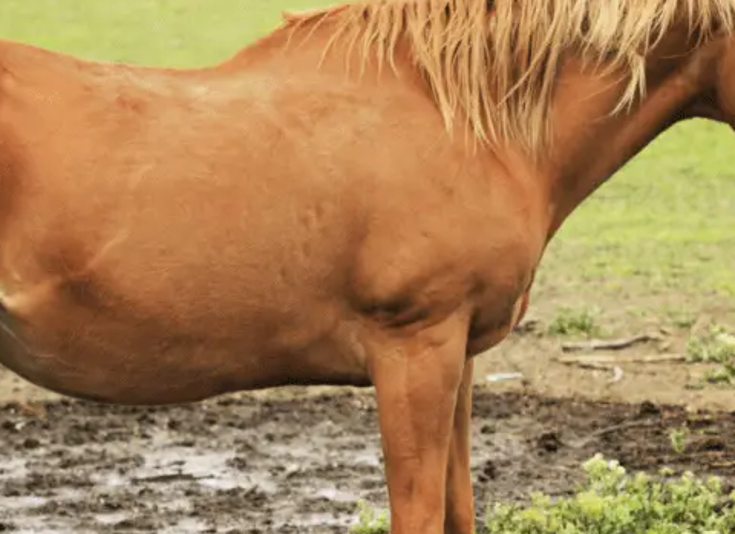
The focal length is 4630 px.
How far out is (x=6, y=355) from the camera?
12.1 metres

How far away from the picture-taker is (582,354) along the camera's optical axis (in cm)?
2310

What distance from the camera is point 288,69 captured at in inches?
492

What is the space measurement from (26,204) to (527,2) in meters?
1.70

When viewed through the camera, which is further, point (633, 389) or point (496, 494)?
point (633, 389)

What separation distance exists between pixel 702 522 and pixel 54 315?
486 centimetres

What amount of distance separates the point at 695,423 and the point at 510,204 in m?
7.89

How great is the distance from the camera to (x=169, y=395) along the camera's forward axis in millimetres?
12316

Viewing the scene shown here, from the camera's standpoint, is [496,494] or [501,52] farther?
[496,494]

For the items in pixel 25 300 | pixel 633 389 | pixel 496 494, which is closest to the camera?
pixel 25 300

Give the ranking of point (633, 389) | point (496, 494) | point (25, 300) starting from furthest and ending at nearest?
1. point (633, 389)
2. point (496, 494)
3. point (25, 300)

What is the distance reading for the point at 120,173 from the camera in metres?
11.8

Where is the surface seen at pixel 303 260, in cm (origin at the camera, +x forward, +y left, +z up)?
(1200, 16, 2)

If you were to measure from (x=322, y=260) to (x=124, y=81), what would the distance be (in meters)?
0.71

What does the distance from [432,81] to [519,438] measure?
755cm

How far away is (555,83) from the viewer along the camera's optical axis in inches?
499

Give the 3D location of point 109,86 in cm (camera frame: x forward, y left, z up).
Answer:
(1208, 67, 47)

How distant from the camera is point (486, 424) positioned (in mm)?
20482

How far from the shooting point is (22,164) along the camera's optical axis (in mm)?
11640

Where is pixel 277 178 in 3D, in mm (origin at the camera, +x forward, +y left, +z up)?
(12017, 233, 231)

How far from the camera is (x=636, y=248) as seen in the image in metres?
27.5

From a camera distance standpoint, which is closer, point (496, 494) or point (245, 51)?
point (245, 51)

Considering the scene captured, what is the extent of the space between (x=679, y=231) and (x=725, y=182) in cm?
253
